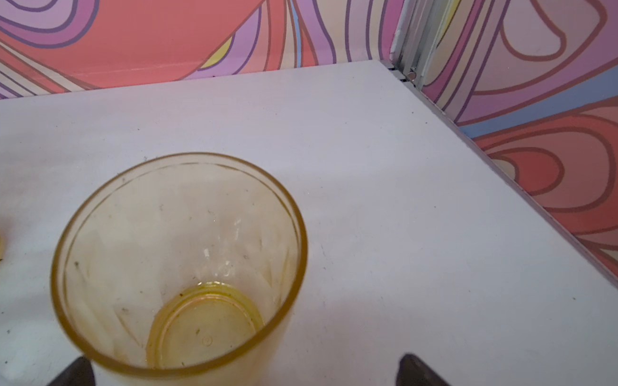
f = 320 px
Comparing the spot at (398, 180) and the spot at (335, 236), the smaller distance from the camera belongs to the spot at (335, 236).
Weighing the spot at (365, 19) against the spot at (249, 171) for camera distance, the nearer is the spot at (249, 171).
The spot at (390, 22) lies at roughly 44.1 cm from the camera.
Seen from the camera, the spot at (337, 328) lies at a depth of 18.3 cm.
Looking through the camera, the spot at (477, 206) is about 26.3 cm away.
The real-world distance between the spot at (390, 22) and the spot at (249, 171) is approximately 38.9 cm.
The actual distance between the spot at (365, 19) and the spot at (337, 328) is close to 37.1 cm.
